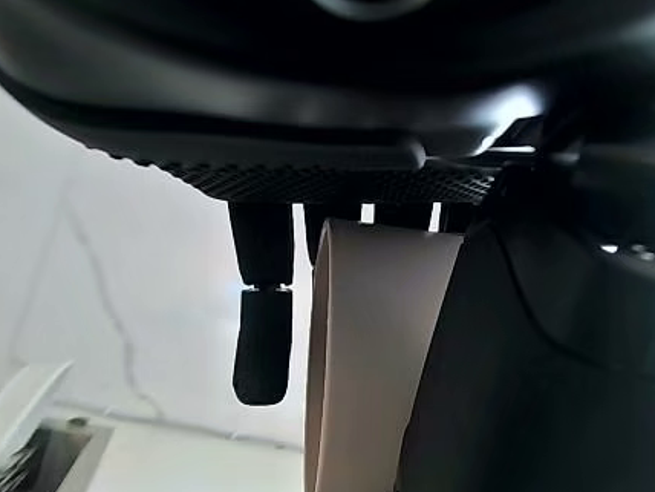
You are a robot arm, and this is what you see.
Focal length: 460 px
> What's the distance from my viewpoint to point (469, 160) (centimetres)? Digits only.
7.2
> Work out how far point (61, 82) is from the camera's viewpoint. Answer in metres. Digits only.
0.061
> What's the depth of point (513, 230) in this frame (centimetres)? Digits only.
5.9
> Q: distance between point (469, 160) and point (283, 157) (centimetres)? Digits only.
2.9
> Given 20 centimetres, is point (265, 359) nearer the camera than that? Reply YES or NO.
YES.
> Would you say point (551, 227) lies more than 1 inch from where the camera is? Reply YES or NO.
YES.
